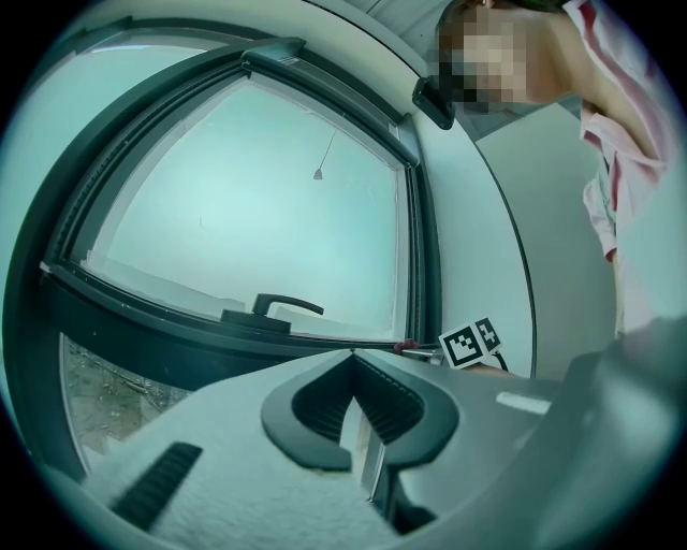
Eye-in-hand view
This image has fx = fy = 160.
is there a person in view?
yes, over on the right side
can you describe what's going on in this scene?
it's a fisheye view from a gripper facing a dark-framed window with a handle at the bottom and a pale pane. a person in a pink top is on the right, with their face pixelated. there's also a black-and-white square marker near the window's lower right corner.
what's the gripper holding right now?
it doesn't look like it's holding anything.
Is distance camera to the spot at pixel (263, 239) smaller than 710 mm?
yes
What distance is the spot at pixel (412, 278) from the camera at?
around 489 mm
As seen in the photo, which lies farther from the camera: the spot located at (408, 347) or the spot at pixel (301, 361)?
the spot located at (408, 347)
